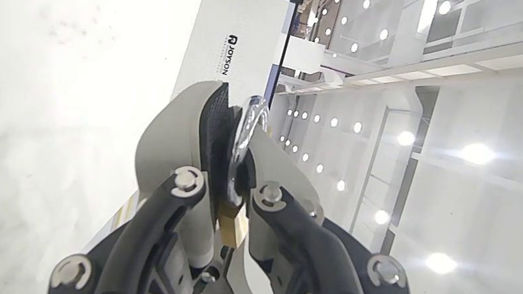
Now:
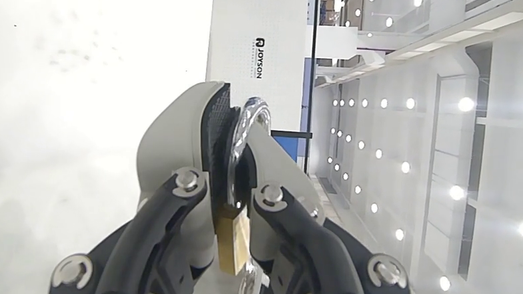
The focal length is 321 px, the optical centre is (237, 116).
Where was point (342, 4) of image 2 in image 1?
[315, 20]
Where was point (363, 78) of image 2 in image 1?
[320, 94]
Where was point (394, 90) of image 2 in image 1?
[345, 112]
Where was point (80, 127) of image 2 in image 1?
[63, 102]
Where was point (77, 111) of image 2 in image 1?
[65, 86]
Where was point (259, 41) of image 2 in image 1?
[232, 39]
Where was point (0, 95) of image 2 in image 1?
out of view
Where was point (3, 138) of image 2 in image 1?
out of view
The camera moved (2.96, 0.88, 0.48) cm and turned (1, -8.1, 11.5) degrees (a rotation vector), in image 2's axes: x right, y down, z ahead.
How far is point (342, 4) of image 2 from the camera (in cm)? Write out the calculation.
In image 1: (315, 20)
Lens distortion: small
Without the rotation = (315, 20) rotated by (-1, 8.1, -11.5) degrees = (343, 4)
Shift in x = 343 - 342 = 1 px, too small to triangulate
Depth by eye ~ 922.6 cm
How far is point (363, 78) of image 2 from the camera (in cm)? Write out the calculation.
In image 1: (320, 94)
Lens distortion: small
Without the rotation = (320, 94) rotated by (-1, 8.1, -11.5) degrees = (364, 77)
Shift in x = 364 - 363 = 1 px, too small to triangulate
Depth by eye ~ 1026.0 cm
